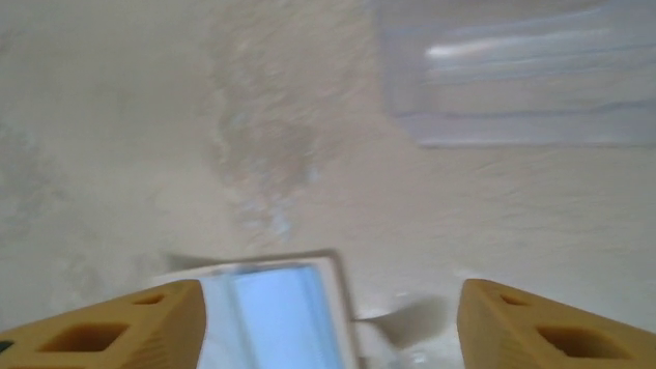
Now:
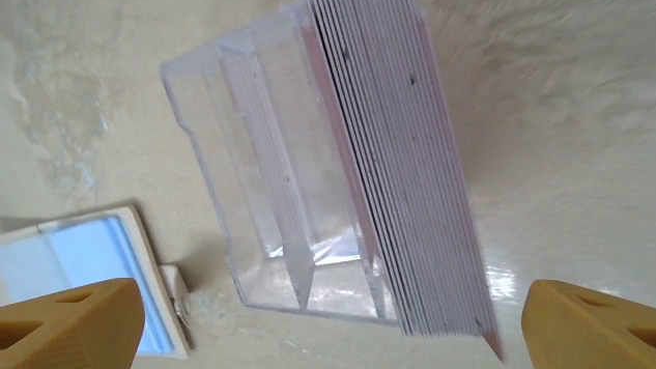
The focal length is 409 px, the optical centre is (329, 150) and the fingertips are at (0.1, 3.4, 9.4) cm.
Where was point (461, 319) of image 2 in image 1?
out of view
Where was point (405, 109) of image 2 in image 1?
out of view
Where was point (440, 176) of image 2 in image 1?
out of view
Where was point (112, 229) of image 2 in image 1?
[305, 279]
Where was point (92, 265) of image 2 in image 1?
[274, 314]
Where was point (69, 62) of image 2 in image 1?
[285, 112]
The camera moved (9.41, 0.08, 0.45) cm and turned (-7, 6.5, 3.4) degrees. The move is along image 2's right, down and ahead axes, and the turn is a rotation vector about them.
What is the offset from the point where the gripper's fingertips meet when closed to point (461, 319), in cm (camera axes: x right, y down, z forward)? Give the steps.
Same point in image 1: out of view, so can't triangulate
Estimated depth ≈ 9.8 cm
Right of the camera = (x − centre x) × depth ÷ focal length = (461 − 329) × 9.8 ÷ 409 = 3.2 cm
Down from the camera = (y − centre y) × depth ÷ focal length = (319 − 150) × 9.8 ÷ 409 = 4.0 cm
Offset = (right, down, depth) − fingertips = (3.2, 4.0, 9.8) − (0.1, 3.4, 9.4) = (3.1, 0.6, 0.4) cm
Would closing now pinch that exact spot? maybe
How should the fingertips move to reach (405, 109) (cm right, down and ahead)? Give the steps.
Same point in image 1: out of view, so can't triangulate
Estimated depth ≈ 8.9 cm
Right of the camera = (x − centre x) × depth ÷ focal length = (405 − 329) × 8.9 ÷ 409 = 1.7 cm
Down from the camera = (y − centre y) × depth ÷ focal length = (109 − 150) × 8.9 ÷ 409 = -0.9 cm
Offset = (right, down, depth) − fingertips = (1.7, -0.9, 8.9) − (0.1, 3.4, 9.4) = (1.6, -4.3, -0.5) cm
Would closing now pinch that exact spot? no
